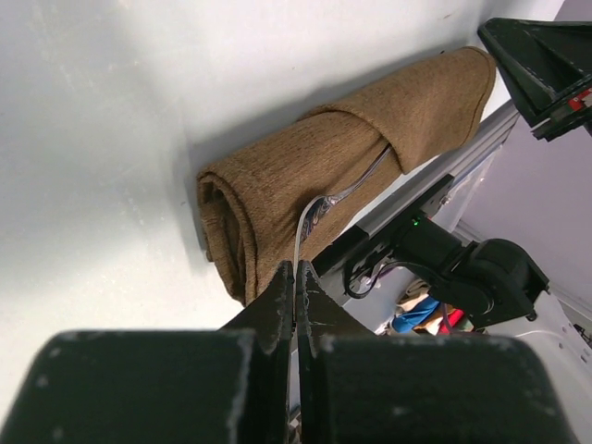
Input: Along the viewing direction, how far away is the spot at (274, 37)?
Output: 14.0 cm
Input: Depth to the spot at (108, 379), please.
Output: 3.2 cm
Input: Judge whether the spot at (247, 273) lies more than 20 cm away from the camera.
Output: no
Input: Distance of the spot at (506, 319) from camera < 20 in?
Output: yes
